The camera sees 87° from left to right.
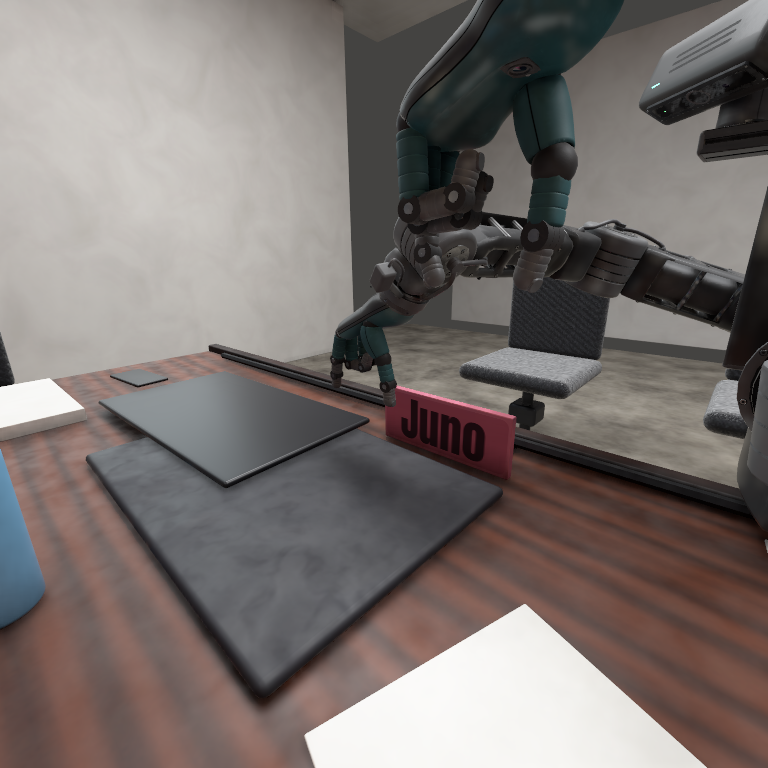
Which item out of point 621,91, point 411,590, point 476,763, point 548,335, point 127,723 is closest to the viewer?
point 476,763

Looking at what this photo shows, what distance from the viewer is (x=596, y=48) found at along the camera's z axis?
4.483 m

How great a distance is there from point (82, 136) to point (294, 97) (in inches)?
70.44

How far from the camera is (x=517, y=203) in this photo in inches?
214.20

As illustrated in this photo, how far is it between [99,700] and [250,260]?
3.673m

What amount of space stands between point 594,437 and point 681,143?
12.578 feet

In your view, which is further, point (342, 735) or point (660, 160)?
point (660, 160)

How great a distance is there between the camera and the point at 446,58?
19.3cm

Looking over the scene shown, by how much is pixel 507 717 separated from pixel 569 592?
0.136m

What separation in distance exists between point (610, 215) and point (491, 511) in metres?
5.417

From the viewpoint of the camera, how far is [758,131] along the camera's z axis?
0.419m

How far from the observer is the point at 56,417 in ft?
2.381

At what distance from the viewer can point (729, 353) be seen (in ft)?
1.559

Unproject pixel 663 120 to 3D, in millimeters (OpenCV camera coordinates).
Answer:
(339, -320, 492)

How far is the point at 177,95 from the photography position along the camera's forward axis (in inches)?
114.55

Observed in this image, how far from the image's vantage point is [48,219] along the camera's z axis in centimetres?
252.4

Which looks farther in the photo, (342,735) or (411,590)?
(411,590)

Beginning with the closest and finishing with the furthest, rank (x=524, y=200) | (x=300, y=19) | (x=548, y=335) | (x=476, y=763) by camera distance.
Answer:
(x=476, y=763)
(x=548, y=335)
(x=300, y=19)
(x=524, y=200)

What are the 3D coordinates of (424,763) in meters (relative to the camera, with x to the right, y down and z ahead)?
(0.024, 0.226, 0.241)

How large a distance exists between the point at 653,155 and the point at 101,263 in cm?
535.8

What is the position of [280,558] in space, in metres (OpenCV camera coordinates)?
(-0.099, 0.167, 0.389)

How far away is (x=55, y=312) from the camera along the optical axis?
2.638m

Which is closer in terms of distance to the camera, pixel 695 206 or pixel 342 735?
pixel 342 735
